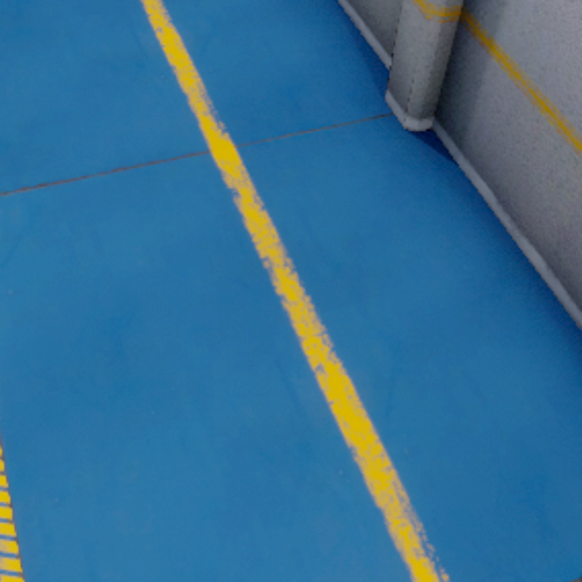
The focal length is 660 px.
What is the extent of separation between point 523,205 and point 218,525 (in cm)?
312

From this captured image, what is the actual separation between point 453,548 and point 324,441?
97 cm

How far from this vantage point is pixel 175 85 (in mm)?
6033

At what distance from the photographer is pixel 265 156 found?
5.50m

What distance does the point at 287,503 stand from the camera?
368cm

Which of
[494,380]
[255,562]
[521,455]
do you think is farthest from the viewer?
[494,380]

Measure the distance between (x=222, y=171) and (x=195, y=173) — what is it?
0.69 feet

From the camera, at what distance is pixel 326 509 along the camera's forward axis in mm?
3657

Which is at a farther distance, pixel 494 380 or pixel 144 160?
pixel 144 160

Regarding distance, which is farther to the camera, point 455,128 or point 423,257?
point 455,128

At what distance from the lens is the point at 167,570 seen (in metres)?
3.43

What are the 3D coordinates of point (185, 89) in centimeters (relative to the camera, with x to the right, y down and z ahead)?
(-90, -174, 600)

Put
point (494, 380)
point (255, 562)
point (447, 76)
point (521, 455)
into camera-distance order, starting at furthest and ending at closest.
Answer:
point (447, 76) → point (494, 380) → point (521, 455) → point (255, 562)

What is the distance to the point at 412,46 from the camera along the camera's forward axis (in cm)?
532

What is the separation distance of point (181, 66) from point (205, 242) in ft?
7.05

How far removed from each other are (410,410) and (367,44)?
401 centimetres

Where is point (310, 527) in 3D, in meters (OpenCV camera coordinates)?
(0.12, 1.34, 3.59)

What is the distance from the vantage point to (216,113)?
581 cm

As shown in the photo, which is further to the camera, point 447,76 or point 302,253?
point 447,76

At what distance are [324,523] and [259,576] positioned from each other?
46 cm

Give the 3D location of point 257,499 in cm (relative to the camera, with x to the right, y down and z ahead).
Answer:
(-19, 120, 369)

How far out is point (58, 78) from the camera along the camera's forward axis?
6.01m

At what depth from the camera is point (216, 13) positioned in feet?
22.2
